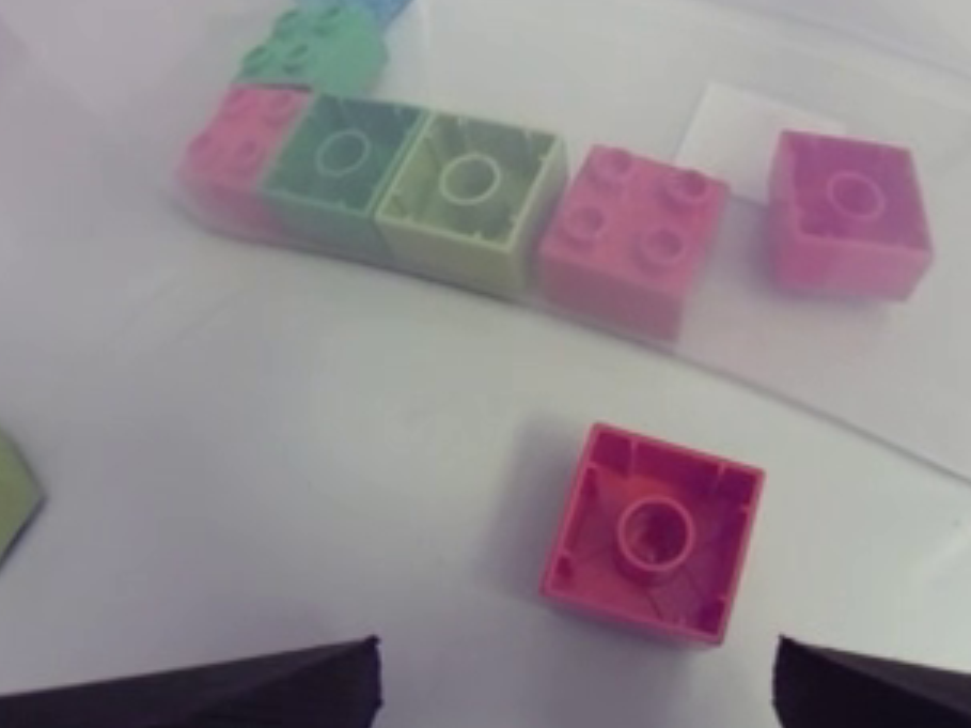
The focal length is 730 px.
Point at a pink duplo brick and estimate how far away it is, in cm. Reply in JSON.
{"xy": [661, 505], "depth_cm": 13.0}
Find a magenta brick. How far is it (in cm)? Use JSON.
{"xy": [626, 248], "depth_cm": 14.4}
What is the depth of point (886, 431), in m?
0.15
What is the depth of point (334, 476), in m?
0.15
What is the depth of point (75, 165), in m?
0.19
